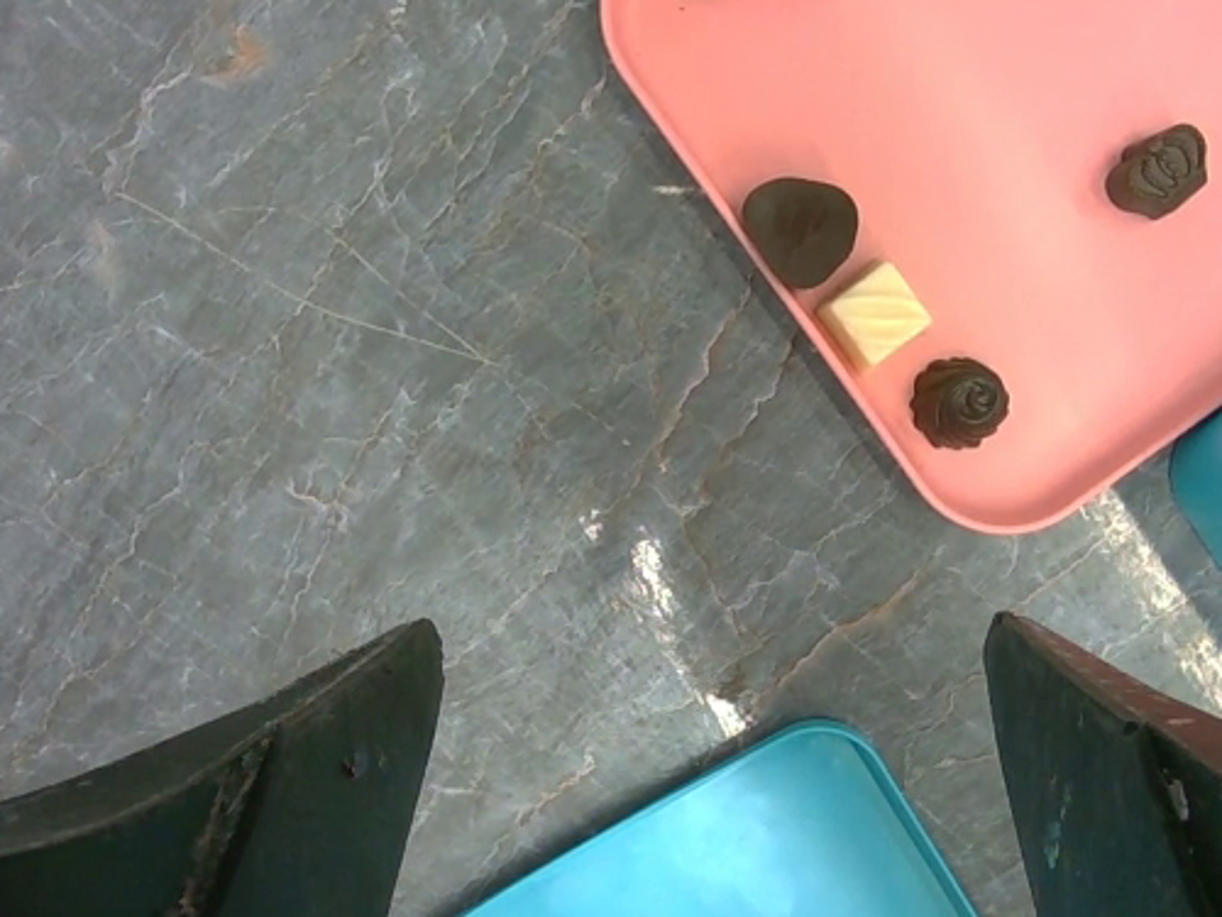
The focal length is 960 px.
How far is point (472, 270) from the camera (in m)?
0.302
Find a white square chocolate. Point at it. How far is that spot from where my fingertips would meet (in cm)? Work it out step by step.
Where the fingertips would meet: at (712, 639), depth ≈ 14.9 cm
White square chocolate: at (873, 314), depth ≈ 28.6 cm
Ahead = object depth − fingertip depth = 28.6 − 14.9 = 13.7 cm
Right of the fingertips ≈ 4.7 cm
Down from the fingertips ≈ -8.0 cm
Straight-line distance = √(ahead² + right² + down²) = √(13.7² + 4.7² + (-8.0)²) = 16.5 cm
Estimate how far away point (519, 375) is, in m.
0.305
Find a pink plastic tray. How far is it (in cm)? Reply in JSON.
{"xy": [961, 77], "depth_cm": 29.3}
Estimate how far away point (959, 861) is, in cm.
32.3
